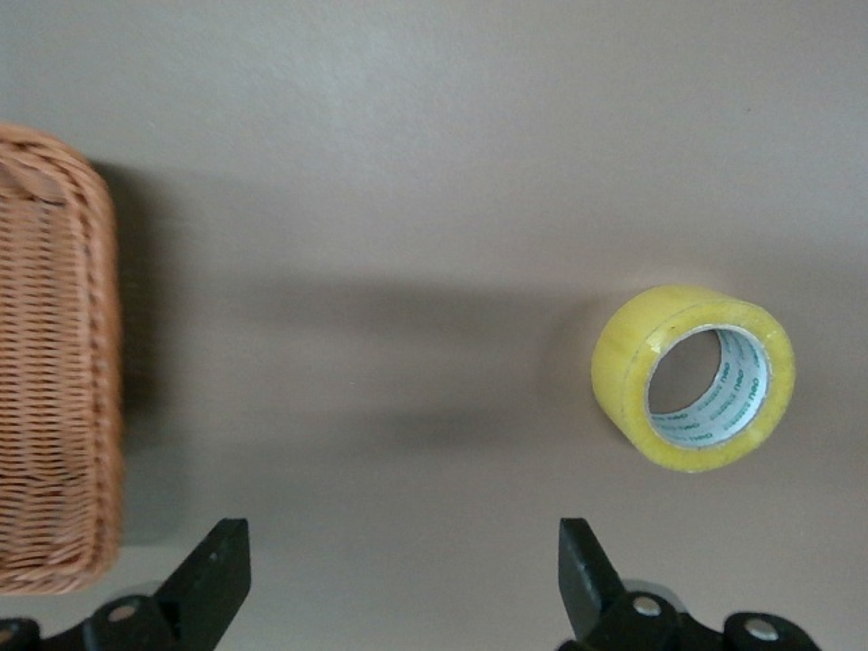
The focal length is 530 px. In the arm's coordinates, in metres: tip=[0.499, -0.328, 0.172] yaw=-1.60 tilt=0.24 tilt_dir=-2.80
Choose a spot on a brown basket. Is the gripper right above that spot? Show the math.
Brown basket: at (53, 366)
Going straight down, the gripper lands at: (396, 345)
Offset right in the image ~ -0.201 m
Offset up in the image ~ 0.000 m
Image right, in the arm's axes = (cos(yaw), sin(yaw)) = (cos(-1.60), sin(-1.60)) = (-0.029, -1.000)
Image up, in the arm's axes = (-sin(yaw), cos(yaw)) = (1.000, -0.029)
Move = offset right * image right + offset up * image up = -0.201 * (-0.029, -1.000) + 0.000 * (1.000, -0.029) = (0.006, 0.201) m
Goal = tip + move = (0.499, -0.328) + (0.006, 0.201) = (0.505, -0.127) m
Length of the move = sqrt(0.006**2 + 0.201**2) = 0.201 m
Lined up (within 0.02 m)? 0.201 >= 0.02, so no
